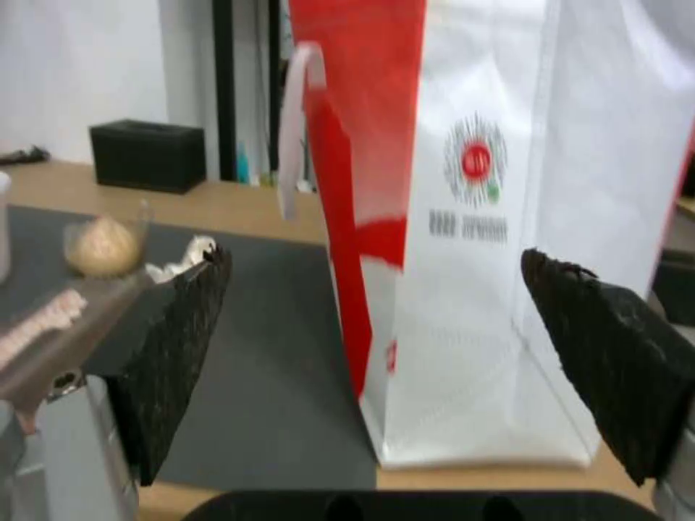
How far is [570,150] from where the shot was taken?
242 mm

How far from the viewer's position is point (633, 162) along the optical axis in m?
0.242

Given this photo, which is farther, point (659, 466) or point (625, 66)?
point (625, 66)

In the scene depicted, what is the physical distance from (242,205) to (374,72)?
1.794 feet

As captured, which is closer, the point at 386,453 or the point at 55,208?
the point at 386,453

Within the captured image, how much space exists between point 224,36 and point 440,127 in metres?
0.858

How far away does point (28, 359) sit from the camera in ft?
1.127

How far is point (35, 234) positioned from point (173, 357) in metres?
0.658

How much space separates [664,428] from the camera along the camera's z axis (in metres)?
0.072

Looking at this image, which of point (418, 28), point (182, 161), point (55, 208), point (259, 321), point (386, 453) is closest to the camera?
point (418, 28)

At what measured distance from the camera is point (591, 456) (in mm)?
315

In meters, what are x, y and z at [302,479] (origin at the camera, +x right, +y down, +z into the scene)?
(-0.037, 0.130, 0.281)

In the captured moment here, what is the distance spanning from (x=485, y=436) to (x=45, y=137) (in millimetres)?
1122

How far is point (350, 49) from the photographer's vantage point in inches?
10.04

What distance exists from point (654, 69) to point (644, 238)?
87 mm

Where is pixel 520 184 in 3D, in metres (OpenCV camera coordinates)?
(0.120, -0.041, 0.245)

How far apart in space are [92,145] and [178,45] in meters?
0.275

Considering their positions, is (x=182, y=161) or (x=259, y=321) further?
(x=182, y=161)

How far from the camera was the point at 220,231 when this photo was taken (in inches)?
24.54

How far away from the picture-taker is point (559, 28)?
0.231 meters

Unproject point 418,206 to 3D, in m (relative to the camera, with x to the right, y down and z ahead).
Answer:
(0.048, -0.029, 0.246)

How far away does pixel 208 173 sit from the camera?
40.83 inches

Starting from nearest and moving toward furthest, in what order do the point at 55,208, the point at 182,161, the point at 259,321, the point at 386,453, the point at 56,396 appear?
1. the point at 56,396
2. the point at 386,453
3. the point at 259,321
4. the point at 55,208
5. the point at 182,161
